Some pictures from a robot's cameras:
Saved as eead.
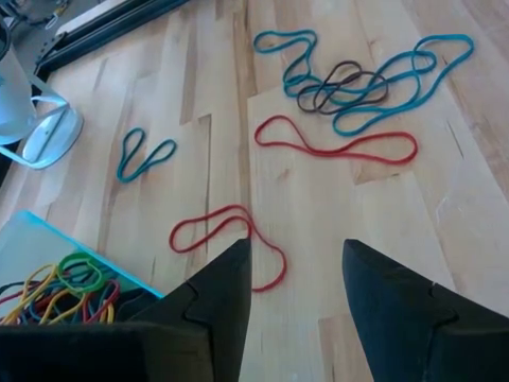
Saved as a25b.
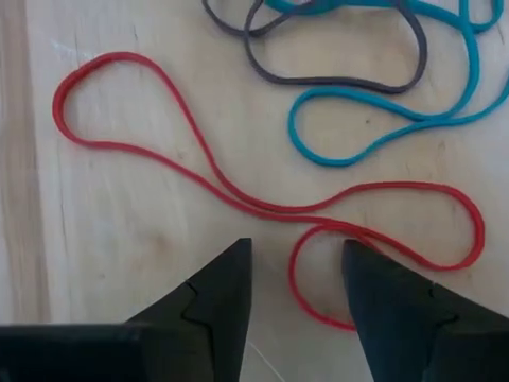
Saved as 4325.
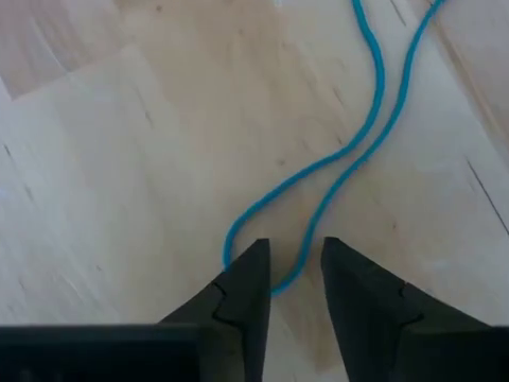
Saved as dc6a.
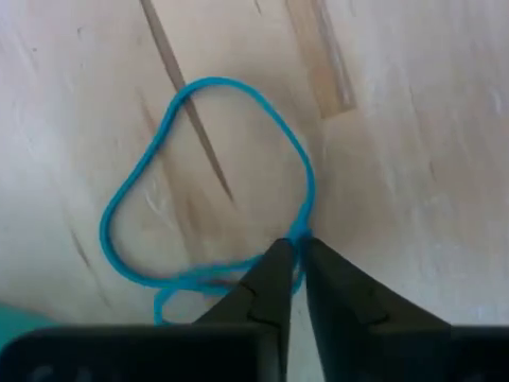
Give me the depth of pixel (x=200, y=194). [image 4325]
About 88 mm from the camera.
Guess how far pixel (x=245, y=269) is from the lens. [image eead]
Depth: 88 mm.
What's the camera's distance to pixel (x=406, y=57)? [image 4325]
It's about 92 mm away.
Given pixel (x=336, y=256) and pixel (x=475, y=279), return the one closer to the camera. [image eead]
That would be pixel (x=475, y=279).
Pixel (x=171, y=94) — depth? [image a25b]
Approximately 108 mm.
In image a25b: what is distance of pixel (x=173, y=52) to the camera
110 mm, roughly.
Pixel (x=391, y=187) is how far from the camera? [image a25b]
It's 105 mm away.
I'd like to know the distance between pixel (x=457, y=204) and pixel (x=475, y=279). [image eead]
About 50 mm.
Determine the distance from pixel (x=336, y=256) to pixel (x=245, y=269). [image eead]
Estimated: 166 mm.
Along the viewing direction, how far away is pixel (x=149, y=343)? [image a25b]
Roughly 36 mm.
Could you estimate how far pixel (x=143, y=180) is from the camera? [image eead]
Pixel (x=143, y=180) sits about 377 mm away.
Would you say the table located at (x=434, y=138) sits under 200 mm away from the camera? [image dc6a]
yep
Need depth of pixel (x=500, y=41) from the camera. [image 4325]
The depth is 90 mm.
